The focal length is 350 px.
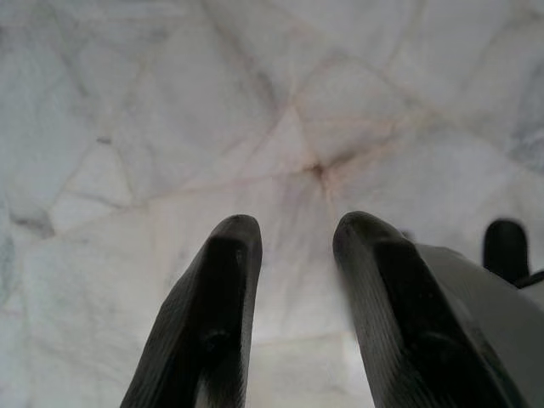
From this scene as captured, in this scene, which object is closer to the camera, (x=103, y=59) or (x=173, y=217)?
(x=173, y=217)

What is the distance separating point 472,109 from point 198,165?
1.781 ft

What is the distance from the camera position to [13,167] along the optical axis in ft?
2.754

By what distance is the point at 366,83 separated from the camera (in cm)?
67.8

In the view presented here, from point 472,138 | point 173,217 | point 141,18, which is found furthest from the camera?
point 141,18

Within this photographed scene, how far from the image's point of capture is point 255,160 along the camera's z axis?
2.305ft

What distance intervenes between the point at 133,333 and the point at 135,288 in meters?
0.096

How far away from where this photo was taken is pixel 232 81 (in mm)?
730

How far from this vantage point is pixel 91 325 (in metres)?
0.758

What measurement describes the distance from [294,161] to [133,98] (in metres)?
0.414

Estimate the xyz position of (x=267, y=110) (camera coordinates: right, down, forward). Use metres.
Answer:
(-0.018, -0.191, 0.706)

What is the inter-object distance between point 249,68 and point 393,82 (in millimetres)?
294

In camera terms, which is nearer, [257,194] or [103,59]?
[257,194]

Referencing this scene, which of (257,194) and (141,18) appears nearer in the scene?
(257,194)

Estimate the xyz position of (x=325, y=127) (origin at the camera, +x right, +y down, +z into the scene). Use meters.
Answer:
(0.097, -0.152, 0.685)

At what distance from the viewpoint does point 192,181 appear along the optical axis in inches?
28.36

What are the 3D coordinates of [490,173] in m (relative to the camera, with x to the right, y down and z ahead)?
(0.394, -0.057, 0.635)

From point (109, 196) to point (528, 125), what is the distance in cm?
85.3

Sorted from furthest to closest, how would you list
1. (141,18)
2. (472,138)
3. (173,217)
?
1. (141,18)
2. (173,217)
3. (472,138)

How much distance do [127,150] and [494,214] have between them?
0.757m

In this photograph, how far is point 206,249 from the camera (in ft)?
0.237

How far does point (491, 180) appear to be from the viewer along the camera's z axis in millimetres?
634

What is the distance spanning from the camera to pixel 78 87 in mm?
831
